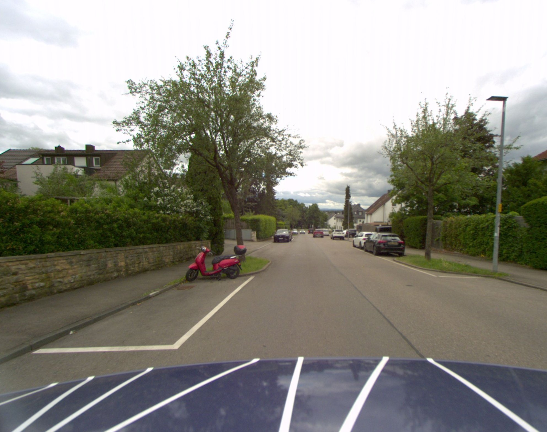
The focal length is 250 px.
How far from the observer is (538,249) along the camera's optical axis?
316 inches

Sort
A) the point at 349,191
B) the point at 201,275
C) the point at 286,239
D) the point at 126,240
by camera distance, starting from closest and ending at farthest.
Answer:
the point at 201,275
the point at 126,240
the point at 286,239
the point at 349,191

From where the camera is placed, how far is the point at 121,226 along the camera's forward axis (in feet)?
27.9

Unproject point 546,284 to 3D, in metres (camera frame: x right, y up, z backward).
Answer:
(8.52, -2.10, -6.77)

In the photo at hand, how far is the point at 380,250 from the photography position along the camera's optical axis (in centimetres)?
1411

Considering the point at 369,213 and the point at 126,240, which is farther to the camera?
the point at 369,213

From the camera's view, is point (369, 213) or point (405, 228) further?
point (369, 213)

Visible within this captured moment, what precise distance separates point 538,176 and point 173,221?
2437cm

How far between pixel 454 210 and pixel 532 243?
17.9 meters

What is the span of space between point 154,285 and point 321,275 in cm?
571

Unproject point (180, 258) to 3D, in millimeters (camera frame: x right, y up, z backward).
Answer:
(-4138, -1954, -11969)

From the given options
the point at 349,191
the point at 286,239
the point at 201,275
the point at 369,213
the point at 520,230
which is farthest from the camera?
the point at 349,191

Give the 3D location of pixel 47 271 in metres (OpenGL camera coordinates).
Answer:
(-4.93, -1.24, -6.11)

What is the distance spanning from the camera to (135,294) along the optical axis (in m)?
6.88

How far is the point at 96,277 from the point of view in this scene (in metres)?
7.37

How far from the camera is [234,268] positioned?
838 cm

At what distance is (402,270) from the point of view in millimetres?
10346

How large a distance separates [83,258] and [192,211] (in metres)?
8.77

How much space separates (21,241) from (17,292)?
1043 mm

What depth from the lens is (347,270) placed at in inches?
410

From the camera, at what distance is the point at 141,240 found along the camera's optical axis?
32.8 ft

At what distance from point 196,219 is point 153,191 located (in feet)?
8.56

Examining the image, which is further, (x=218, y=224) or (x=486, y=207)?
(x=486, y=207)
